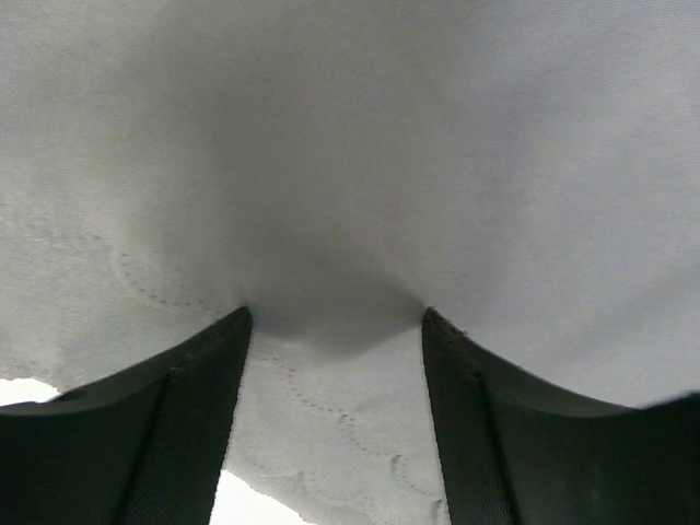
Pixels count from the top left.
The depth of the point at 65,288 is 127 mm.
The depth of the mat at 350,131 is 114 mm.
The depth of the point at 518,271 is 140 mm.
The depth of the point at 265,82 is 109 mm.
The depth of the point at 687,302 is 147 mm.
